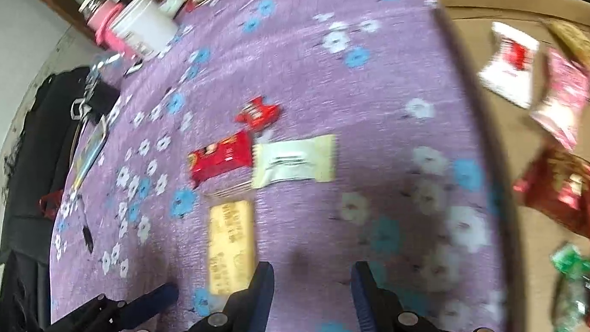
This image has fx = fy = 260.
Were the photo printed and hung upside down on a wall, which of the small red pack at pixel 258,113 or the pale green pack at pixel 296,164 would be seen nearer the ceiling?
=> The pale green pack.
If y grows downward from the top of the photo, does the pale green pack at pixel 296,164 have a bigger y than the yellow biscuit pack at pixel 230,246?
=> No.
